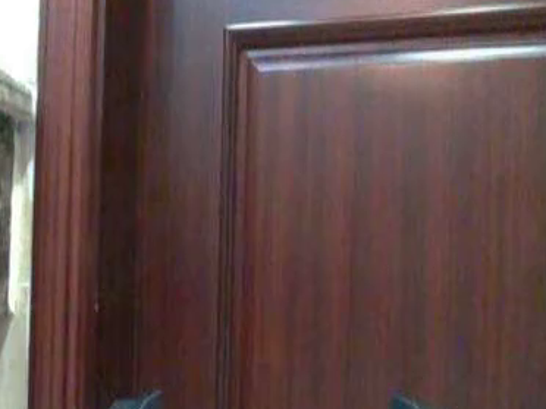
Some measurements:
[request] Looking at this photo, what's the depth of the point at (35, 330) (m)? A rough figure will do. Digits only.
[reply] 0.52
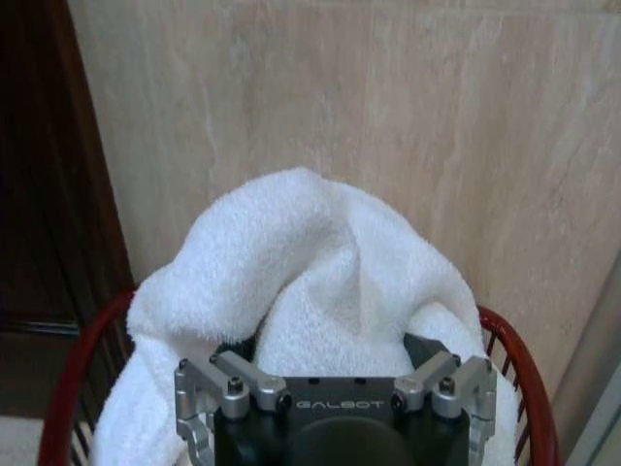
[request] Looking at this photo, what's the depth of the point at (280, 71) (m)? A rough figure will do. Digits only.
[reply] 0.27
